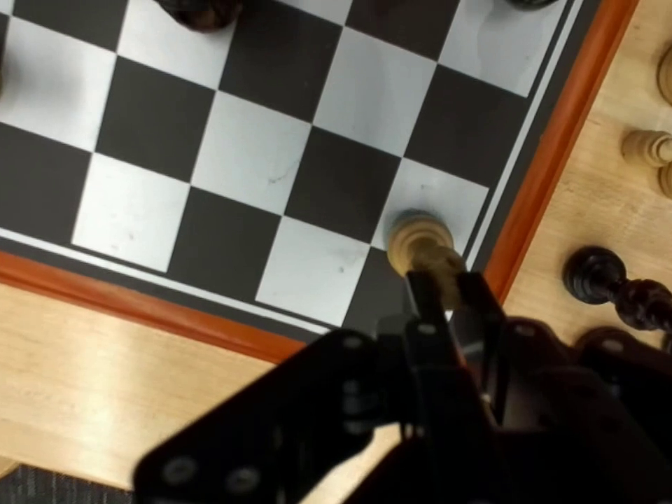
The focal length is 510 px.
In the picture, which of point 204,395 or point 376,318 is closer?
point 376,318

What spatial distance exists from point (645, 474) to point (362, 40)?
0.579ft

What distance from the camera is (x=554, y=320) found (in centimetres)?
25.4

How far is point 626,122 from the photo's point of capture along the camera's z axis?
9.05 inches

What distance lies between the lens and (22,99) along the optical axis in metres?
0.206

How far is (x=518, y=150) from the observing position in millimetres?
214

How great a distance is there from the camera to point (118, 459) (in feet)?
0.879

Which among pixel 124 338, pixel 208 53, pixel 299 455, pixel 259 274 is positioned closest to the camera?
pixel 299 455

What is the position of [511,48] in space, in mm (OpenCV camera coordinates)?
(70, -82, 203)

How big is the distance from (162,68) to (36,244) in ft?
0.299

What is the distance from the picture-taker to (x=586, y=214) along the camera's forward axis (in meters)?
0.240

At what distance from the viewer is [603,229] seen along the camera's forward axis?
0.242m

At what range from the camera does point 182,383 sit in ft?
0.844

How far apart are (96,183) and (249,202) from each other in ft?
0.204

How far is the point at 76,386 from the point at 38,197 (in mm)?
98

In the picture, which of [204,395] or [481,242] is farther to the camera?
[204,395]

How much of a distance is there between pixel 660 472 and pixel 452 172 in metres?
0.156

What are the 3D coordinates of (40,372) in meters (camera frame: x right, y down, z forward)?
(-0.143, 0.059, 0.255)

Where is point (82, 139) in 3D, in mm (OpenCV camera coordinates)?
(-101, -45, 210)

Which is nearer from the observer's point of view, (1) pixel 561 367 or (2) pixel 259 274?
(1) pixel 561 367

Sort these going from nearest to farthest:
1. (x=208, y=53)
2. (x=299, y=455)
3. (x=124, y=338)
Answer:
1. (x=299, y=455)
2. (x=208, y=53)
3. (x=124, y=338)

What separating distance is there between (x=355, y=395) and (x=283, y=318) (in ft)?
0.386

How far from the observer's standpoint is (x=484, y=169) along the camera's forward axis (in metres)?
0.215
